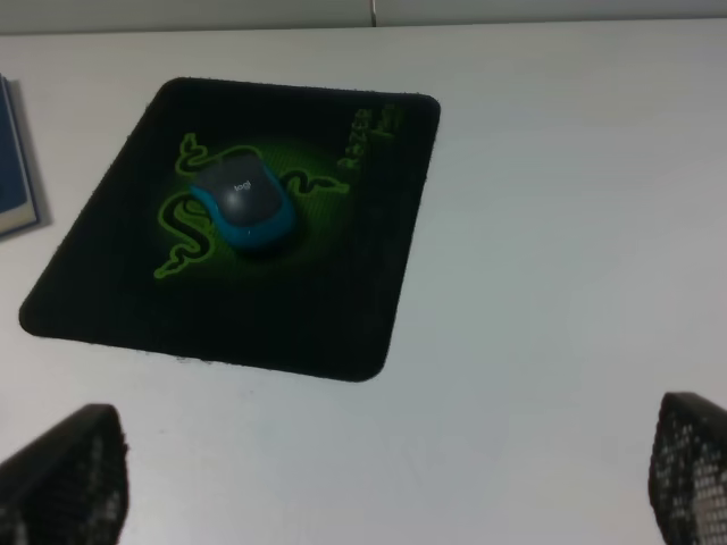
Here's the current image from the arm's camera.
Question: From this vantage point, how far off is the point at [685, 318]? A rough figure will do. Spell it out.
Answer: Four hundred twenty-five millimetres

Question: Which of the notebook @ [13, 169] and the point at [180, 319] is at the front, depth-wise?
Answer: The point at [180, 319]

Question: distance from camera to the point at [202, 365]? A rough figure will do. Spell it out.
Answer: Four hundred thirty millimetres

